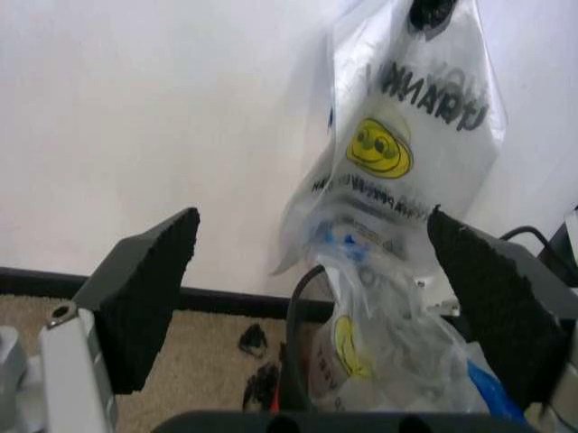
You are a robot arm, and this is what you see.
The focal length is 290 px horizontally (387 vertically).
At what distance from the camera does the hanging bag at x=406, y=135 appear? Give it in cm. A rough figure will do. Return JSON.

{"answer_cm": 45}

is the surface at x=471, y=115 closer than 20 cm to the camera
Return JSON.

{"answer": false}

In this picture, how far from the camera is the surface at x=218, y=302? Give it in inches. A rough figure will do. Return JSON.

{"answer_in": 25}

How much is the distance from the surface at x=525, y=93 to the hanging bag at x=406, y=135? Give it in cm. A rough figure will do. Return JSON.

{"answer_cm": 22}

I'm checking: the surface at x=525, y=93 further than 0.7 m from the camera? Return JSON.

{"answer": false}

